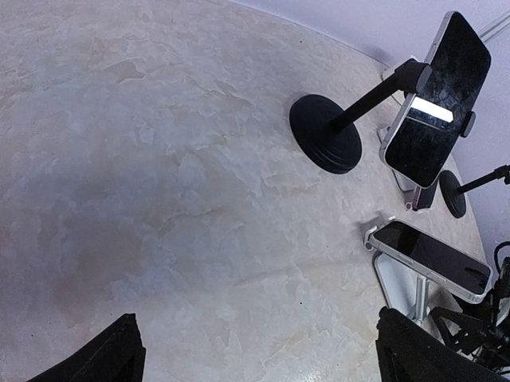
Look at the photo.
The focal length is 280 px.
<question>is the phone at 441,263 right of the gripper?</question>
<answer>yes</answer>
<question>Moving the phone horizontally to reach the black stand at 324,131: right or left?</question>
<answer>left</answer>
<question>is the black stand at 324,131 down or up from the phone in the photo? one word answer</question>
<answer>up</answer>
